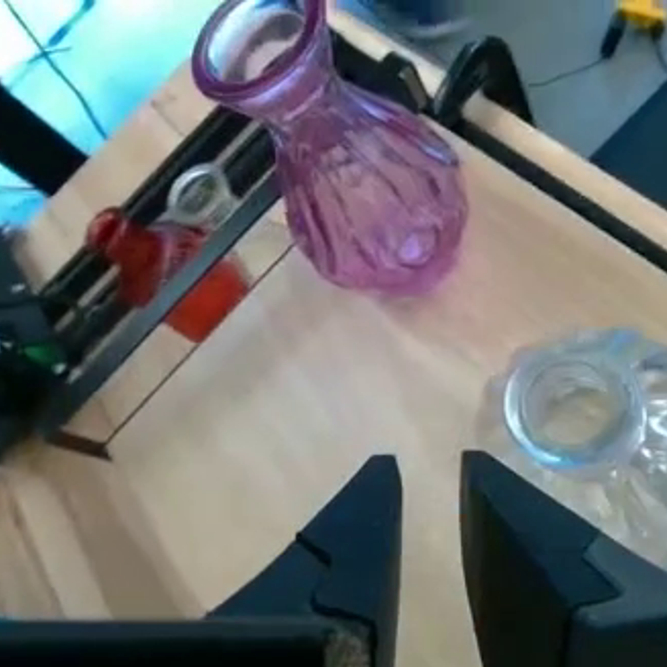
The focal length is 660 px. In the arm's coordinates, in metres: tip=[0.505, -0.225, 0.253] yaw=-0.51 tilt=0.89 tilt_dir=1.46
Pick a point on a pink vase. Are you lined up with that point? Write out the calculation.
Pink vase: pixel (368, 174)
Where the gripper would land if it went straight down: (554, 568)
Error right in the picture ≈ -0.029 m
Error up in the picture ≈ 0.105 m
Picture right, in the arm's axes = (cos(yaw), sin(yaw)) = (cos(-0.51), sin(-0.51)) = (0.873, -0.488)
Picture up, in the arm's axes = (-sin(yaw), cos(yaw)) = (0.488, 0.873)
Move = error right × picture right + error up × picture up = -0.029 × (0.873, -0.488) + 0.105 × (0.488, 0.873) = (0.026, 0.106) m
Goal = tip + move = (0.505, -0.225) + (0.026, 0.106) = (0.531, -0.119) m
Length of the move = √(0.026² + 0.106²) = 0.109 m
Lined up (within 0.02 m)? 0.109 ≥ 0.02, so no
